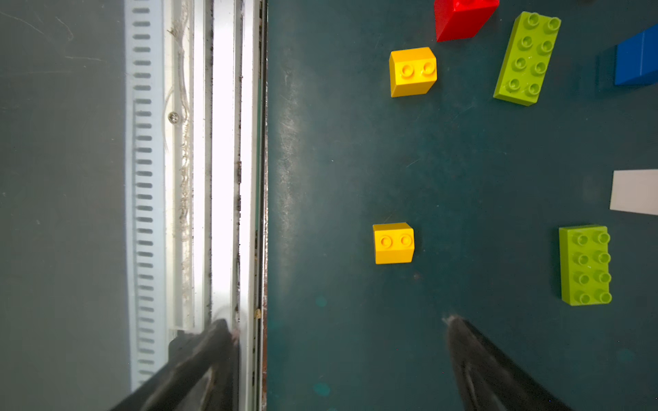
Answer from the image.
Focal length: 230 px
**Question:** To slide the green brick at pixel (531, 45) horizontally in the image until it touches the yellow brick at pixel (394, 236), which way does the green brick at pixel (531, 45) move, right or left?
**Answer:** left

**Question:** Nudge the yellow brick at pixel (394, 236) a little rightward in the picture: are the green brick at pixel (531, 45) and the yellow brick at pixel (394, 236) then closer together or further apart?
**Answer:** closer together

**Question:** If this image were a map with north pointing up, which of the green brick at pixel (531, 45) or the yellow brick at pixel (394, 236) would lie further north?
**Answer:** the green brick

